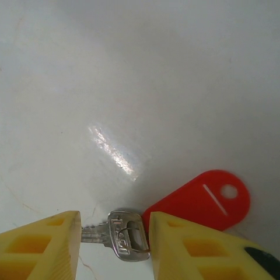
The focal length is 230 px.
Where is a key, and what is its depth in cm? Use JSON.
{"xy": [126, 235], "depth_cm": 10.5}
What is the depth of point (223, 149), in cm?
8.9
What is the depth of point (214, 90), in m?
0.089
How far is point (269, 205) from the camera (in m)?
0.081
